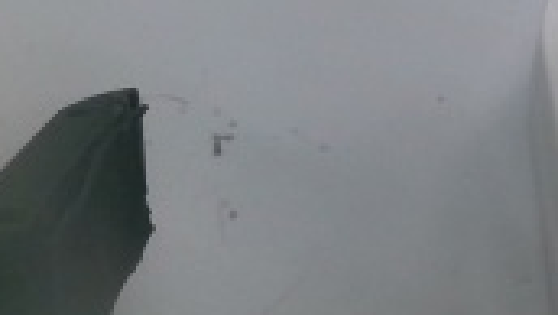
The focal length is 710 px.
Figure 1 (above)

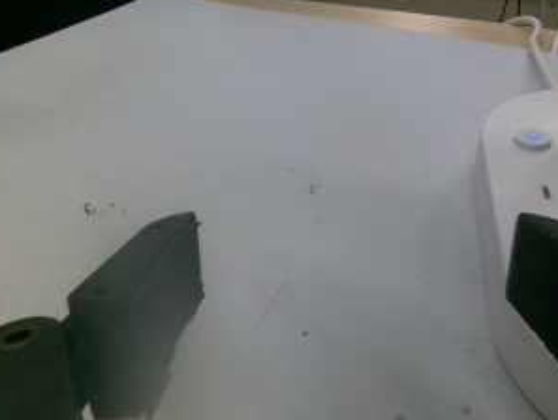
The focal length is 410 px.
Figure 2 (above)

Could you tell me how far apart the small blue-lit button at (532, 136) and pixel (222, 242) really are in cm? 15.4 cm.
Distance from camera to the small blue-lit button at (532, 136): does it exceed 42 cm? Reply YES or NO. NO.
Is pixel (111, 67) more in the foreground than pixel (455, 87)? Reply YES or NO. NO.
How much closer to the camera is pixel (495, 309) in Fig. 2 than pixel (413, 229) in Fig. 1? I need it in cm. 3.2 cm.
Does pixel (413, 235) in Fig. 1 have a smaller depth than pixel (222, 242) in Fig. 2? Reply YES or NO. YES.
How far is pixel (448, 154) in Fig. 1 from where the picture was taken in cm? 18.4 cm.
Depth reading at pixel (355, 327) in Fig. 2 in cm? 15.9 cm.
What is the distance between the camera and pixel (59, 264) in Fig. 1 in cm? 7.5 cm.
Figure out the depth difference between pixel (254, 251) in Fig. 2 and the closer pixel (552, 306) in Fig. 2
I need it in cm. 12.2 cm.
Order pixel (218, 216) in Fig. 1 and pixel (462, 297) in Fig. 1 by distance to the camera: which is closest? Pixel (462, 297) in Fig. 1.
